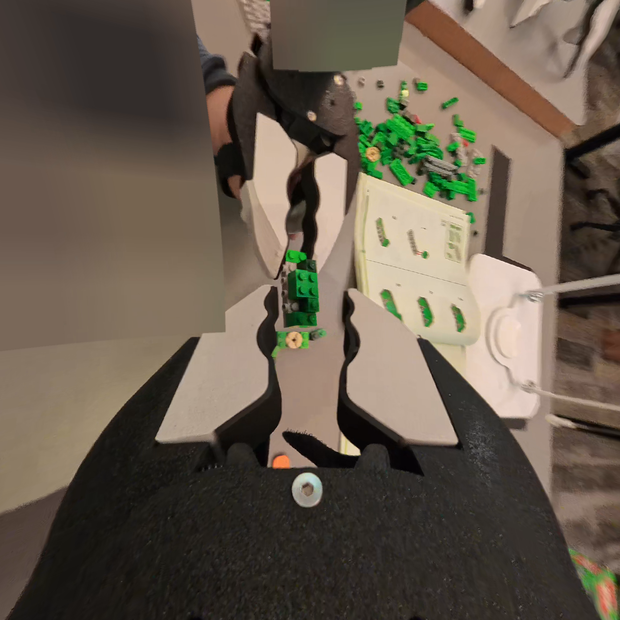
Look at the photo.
**Question:** When you look at this picture and think about how far things are from the camera, which would you say is nearer, the booklet at (412,261) or the tan round stud at (293,339)?
**Answer:** the tan round stud

**Question:** When you look at this picture and think about how far things are from the camera, which would you say is nearer, the spot at pixel (603,610) or the assembly at (303,292)?
**Answer:** the assembly at (303,292)

**Question:** When you look at this picture and think about how far things are from the camera, which would you say is nearer, the spot at pixel (434,608) or the spot at pixel (481,31)?
**Answer:** the spot at pixel (434,608)

**Question:** When you look at this picture and think about how far things are from the camera, which would you say is nearer, the spot at pixel (419,404) or the spot at pixel (597,433)?
**Answer:** the spot at pixel (419,404)

**Question:** When you look at this picture and think about how far things are from the camera, which would you say is nearer, the spot at pixel (337,253) or the spot at pixel (408,348)?
**Answer:** the spot at pixel (408,348)

**Question:** Straight-line distance, the spot at pixel (481,31) to the assembly at (303,292) in centimeters?
**Answer:** 51.1 centimeters

**Question:** Between the tan round stud at (293,339) and the booklet at (412,261), how far is it in centimeters?
**Answer:** 18.4 centimeters

**Question:** what's the real distance the spot at pixel (597,433) to the spot at pixel (419,404)
Measure in centimeters.
**Answer:** 157.9 centimeters

